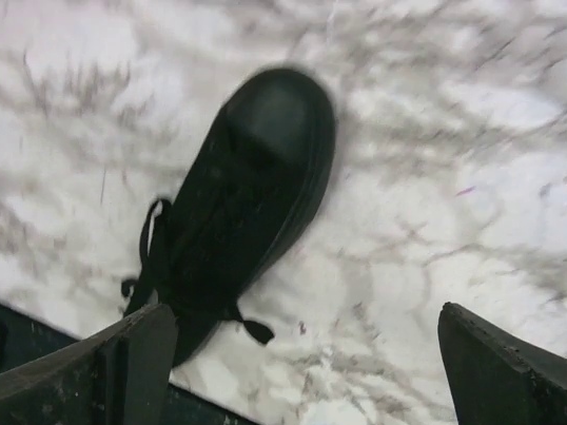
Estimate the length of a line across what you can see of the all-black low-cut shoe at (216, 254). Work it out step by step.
Real size ~ 22.4 cm
Opposite edges: (177, 364), (285, 67)
Apparent size = sqrt((285 - 177)**2 + (364 - 67)**2) = 316 px
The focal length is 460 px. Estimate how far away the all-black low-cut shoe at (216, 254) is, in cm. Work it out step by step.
Distance = focal length * real size / apparent size = 460 * 22.4 / 316 = 32.6 cm
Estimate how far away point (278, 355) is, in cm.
36.2
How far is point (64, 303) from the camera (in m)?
0.398
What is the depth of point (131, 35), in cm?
34.0
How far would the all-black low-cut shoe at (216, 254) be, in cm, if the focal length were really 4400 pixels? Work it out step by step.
Distance = focal length * real size / apparent size = 4400 * 22.4 / 316 = 311.9 cm
